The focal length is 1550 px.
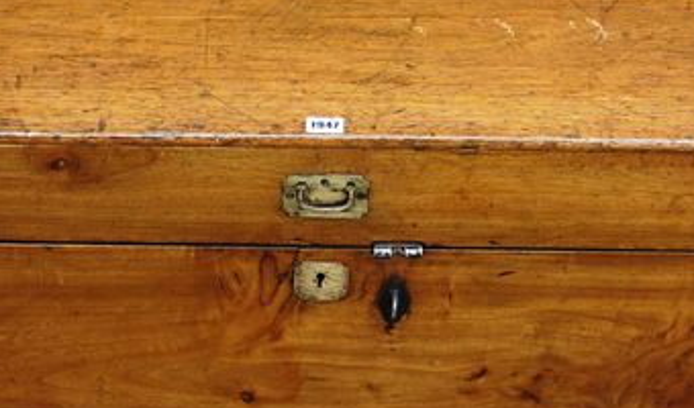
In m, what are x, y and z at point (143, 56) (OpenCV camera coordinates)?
(-0.21, -0.15, 1.57)

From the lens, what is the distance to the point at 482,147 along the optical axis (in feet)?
4.83

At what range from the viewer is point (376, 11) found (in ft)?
5.39

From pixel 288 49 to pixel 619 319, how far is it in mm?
439

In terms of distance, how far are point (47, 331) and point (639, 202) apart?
62cm

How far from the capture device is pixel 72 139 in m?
1.46

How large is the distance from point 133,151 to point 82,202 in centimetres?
8

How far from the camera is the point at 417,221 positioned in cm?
153

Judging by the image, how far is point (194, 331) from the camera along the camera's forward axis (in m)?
1.61

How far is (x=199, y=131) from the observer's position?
1.47 meters

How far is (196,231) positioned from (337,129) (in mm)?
182

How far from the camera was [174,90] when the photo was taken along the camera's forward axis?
59.8 inches

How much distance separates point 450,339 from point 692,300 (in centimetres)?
25

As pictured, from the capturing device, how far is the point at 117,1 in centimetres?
165

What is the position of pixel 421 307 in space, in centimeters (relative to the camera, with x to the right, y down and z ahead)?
(8, 11, 160)

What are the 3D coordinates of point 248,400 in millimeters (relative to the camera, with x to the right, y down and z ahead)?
(-107, 212, 1669)

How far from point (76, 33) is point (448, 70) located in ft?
1.26

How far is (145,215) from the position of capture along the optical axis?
1.52 meters
